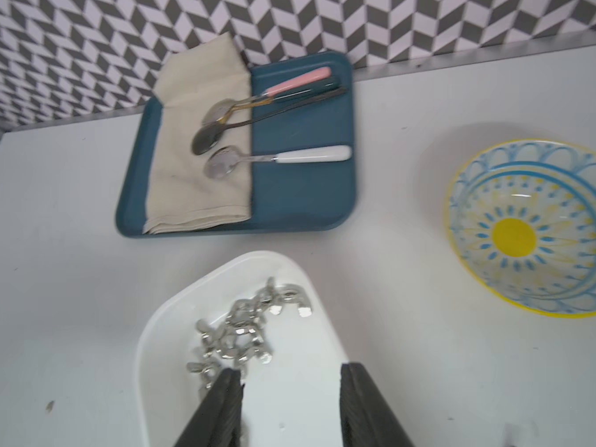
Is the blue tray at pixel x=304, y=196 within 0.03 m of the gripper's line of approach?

No

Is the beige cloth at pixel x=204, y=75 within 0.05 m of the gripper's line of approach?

No

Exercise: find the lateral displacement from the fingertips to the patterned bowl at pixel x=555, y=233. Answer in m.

Right 0.227 m

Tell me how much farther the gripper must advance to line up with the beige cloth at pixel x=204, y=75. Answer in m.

0.356 m

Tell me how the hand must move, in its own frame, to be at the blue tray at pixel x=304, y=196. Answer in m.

Right 0.040 m, then down 0.050 m, then forward 0.226 m

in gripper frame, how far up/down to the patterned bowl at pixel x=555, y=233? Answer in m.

Down 0.038 m

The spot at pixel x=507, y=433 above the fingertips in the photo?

No

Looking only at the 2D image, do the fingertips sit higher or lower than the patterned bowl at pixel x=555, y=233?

Lower

